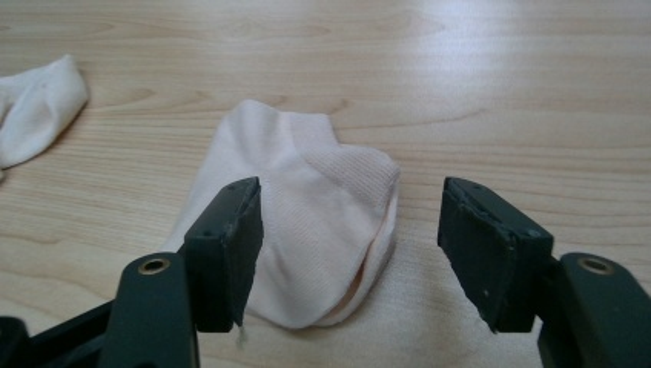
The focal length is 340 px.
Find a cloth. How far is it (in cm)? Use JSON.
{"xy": [329, 180], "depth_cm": 12.9}
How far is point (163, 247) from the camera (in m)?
0.14
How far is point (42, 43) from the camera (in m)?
0.24
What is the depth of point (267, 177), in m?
0.14
